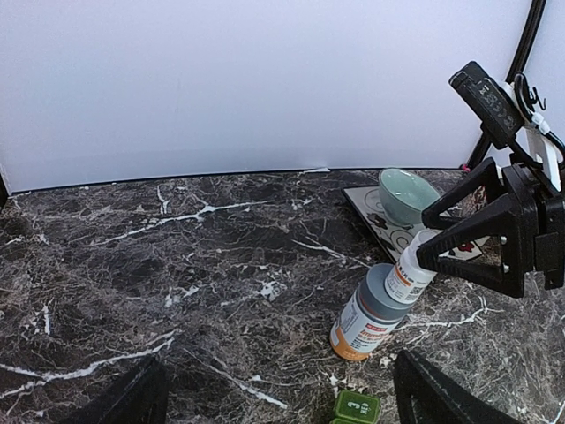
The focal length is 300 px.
The side-to-side move that centers the gripper on the small white bottle seen at (407, 280) is 9.9 centimeters to the right.
The distance between the lens and the small white bottle seen at (407, 280) is 21.4 centimeters.
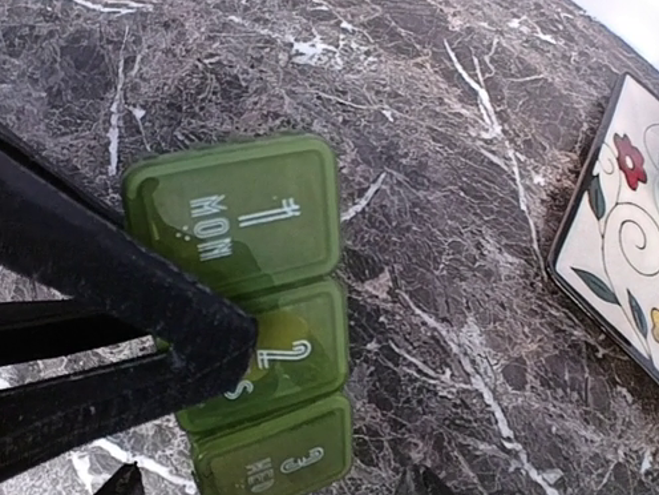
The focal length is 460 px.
The side-to-side move that centers the gripper on the flower-patterned plate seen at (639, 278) is 21.6 centimeters to the right.
The distance between the lens and the flower-patterned plate is 21.1 centimeters.
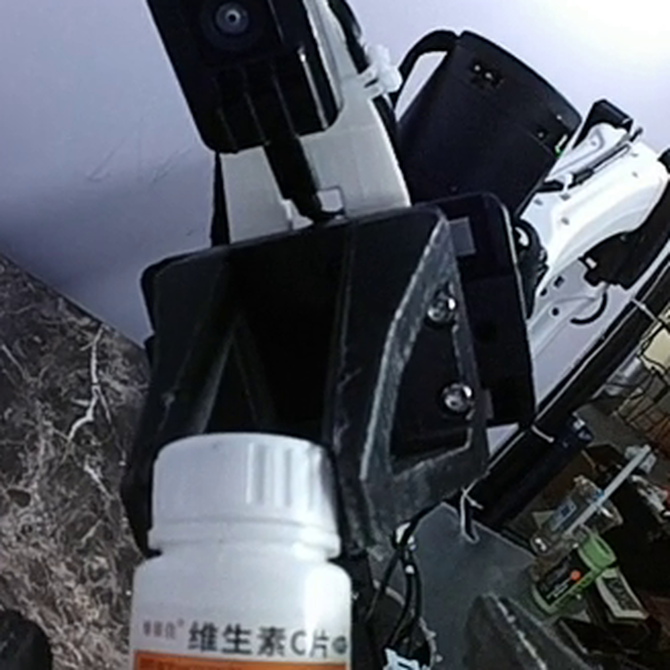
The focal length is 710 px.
The side-to-side move that centers the gripper on the white cap is 0.5 centimeters to the left.
The distance between the lens and the small white bottle is 8.2 centimeters.
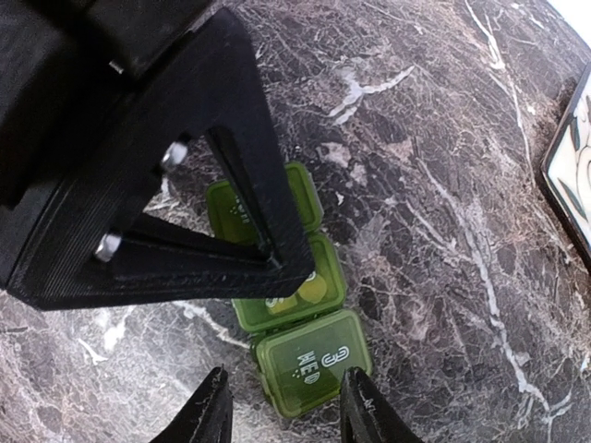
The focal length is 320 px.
The side-to-side move that centers the gripper on the green pill box seen at (302, 360) is 0.5 centimeters to the right.
The distance between the lens and the green pill box seen at (302, 360) is 9.8 centimeters.
